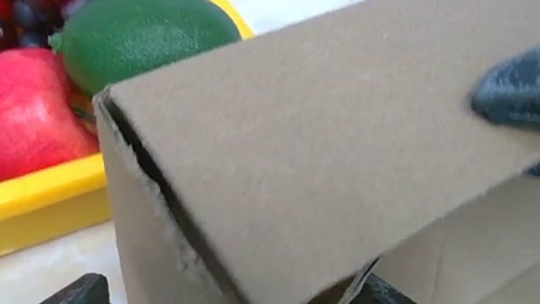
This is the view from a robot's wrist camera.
- After swapping the positions of the red apple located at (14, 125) and the green fruit located at (130, 31) in an editor, which side of the red apple is the green fruit located at (130, 31) on, right or left?
- left
- Were the green fruit located at (130, 31) moved across to the gripper's other side, would it appear left of the gripper in the image?
- no
- Using top-left origin pixel coordinates, which of the red apple or the green fruit located at (130, 31) has the minimum vertical coordinate?
- the green fruit
- In a 180-degree rotated copy of this photo, is the gripper to the left of the red apple?
- yes
